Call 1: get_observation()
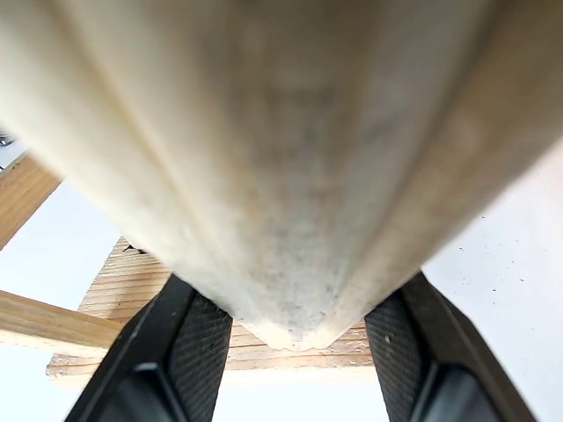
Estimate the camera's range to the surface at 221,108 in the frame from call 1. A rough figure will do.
4 centimetres
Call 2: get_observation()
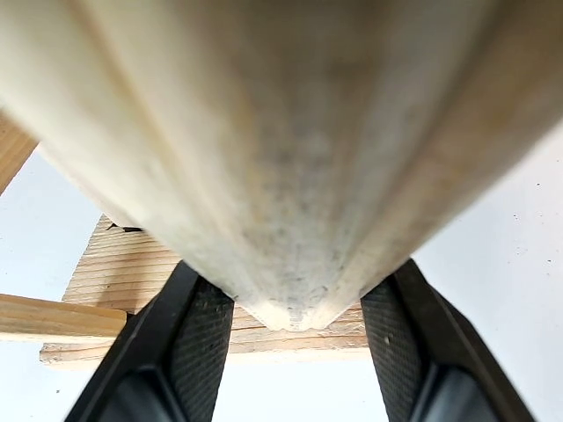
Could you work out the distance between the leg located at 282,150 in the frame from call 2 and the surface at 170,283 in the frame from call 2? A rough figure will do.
5 centimetres
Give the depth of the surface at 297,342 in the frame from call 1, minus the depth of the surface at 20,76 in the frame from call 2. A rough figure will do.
6 centimetres
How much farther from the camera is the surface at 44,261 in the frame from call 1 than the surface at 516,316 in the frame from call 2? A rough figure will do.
11 centimetres
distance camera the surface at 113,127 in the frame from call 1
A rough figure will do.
4 centimetres
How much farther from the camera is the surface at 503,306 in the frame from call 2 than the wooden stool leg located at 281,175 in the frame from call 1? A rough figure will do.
13 centimetres
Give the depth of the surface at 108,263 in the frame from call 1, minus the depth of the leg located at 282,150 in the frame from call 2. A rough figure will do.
14 centimetres
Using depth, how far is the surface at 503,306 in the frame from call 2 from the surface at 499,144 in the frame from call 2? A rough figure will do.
18 centimetres
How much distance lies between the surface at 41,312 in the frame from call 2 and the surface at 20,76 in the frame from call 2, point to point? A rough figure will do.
12 centimetres
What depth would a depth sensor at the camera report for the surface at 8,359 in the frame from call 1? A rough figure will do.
21 centimetres
